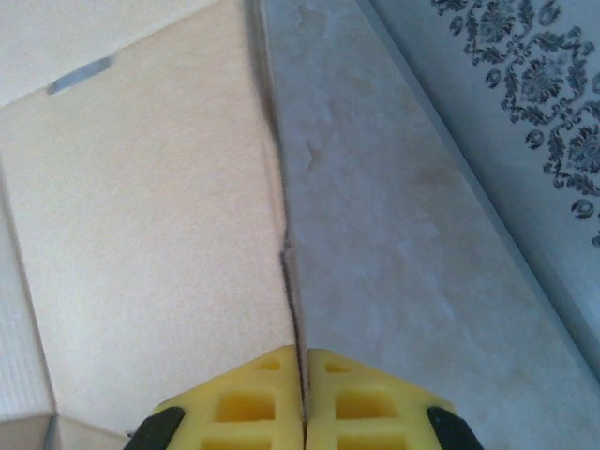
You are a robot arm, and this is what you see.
Operator: Which one is less deep in the scene, the surface at x=535, y=180 or the surface at x=461, y=392?
Robot: the surface at x=461, y=392
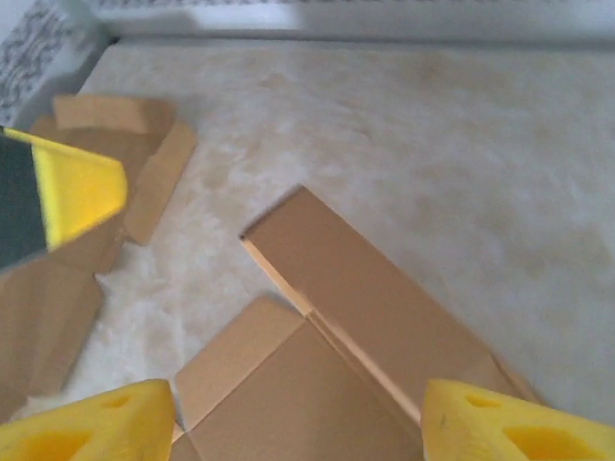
Operator: Which one is less deep in the scene, the surface at x=337, y=222 or the surface at x=123, y=260?
Robot: the surface at x=337, y=222
